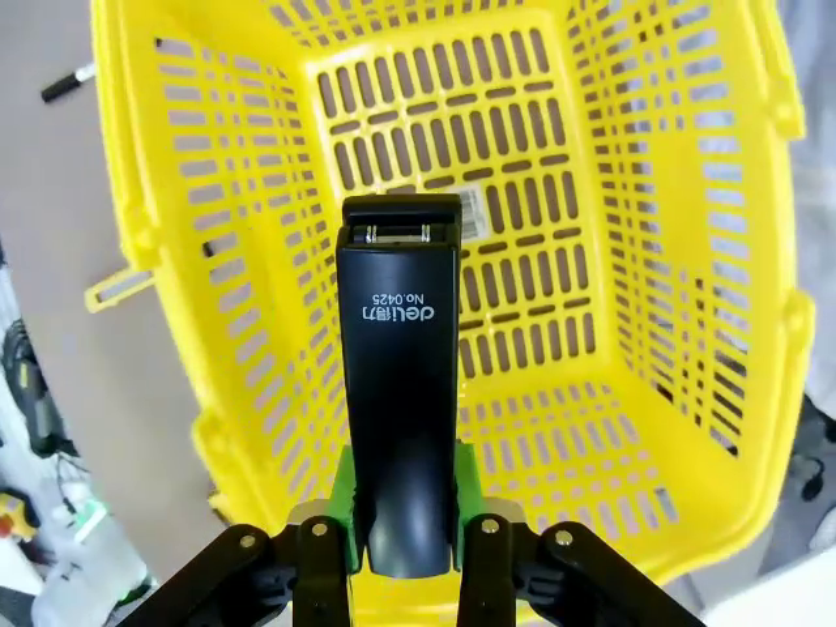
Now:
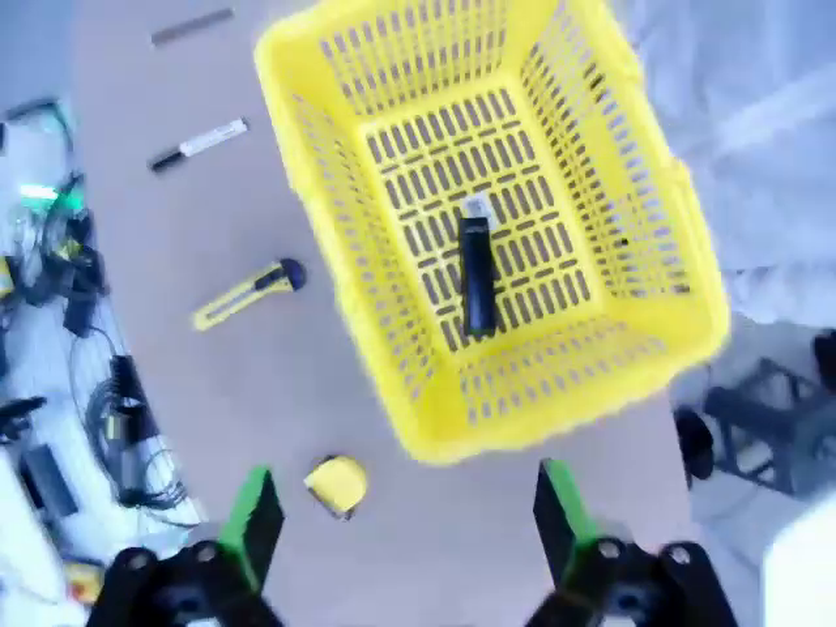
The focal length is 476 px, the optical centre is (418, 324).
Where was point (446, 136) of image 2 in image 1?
[436, 88]
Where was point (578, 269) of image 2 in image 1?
[588, 312]
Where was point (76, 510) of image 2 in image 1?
[2, 445]
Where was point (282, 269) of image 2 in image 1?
hidden
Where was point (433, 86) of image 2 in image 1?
[427, 13]
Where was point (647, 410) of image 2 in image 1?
hidden
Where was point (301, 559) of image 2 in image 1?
hidden
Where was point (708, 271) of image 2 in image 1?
[775, 455]
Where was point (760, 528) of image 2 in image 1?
hidden
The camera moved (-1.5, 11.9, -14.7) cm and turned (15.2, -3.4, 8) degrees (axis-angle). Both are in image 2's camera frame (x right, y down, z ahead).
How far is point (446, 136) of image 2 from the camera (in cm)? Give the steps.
Same point in image 1: (436, 88)
Lens distortion: too large to triangulate
Depth ≈ 47.5 cm
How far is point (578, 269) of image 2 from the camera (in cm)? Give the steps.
Same point in image 1: (588, 312)
Lens distortion: small
Without the rotation = (588, 312) rotated by (-15.2, 3.4, -8) degrees = (630, 414)
Shift in y = 414 - 269 = 145 px
Pixels from centre = 414 - 324 = 90 px
Depth = (focal length * move down - pixels from centre * move ahead) / shift = (476 * 11.9 - 90 * (-14.7)) / 145 = (5664.4 - (-1323)) / 145 = 6987.4 / 145 = 48.2 cm
